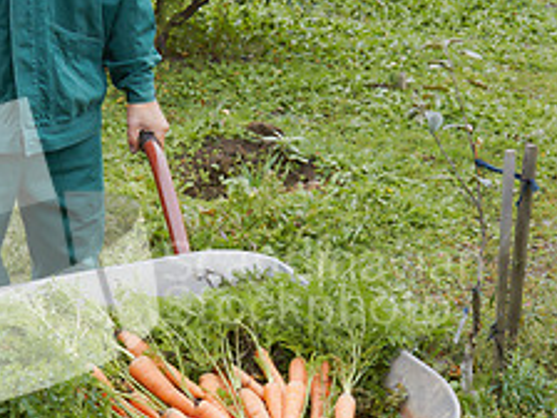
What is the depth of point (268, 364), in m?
2.70
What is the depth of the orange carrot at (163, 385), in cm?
263.9
